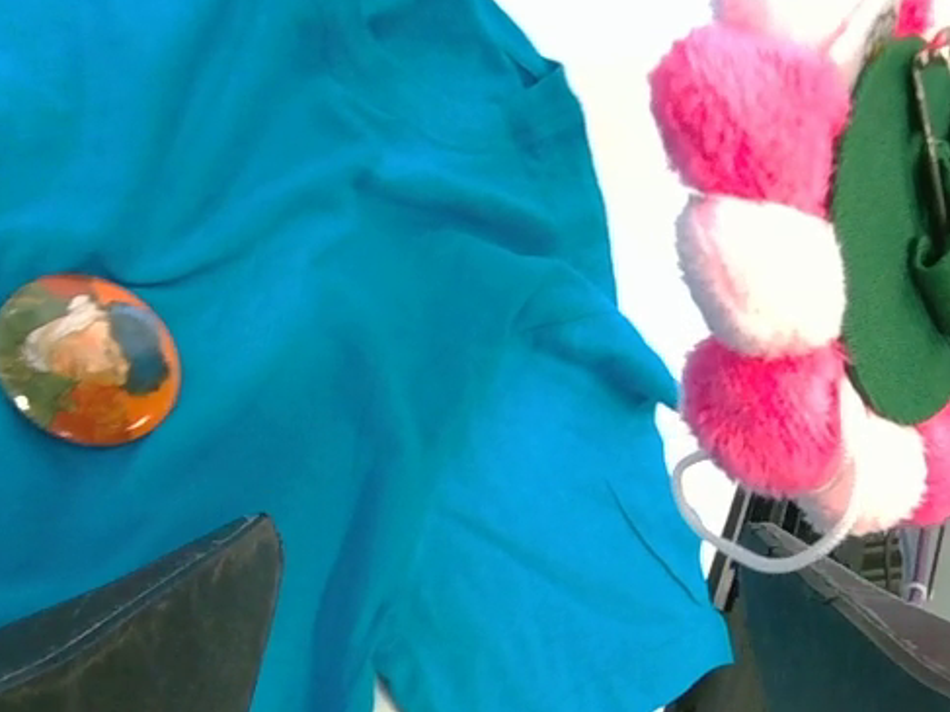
Stitching this image onto the right end of a panorama, would the garment at (274,139) sit nearer the stitch line than the far edge? Answer in JSON.

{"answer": "yes"}

Suppose the image is cut down the middle and the two halves trade places. Would the small round orange badge at (82,354) then sit in the left-hand half? Answer in JSON.

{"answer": "no"}

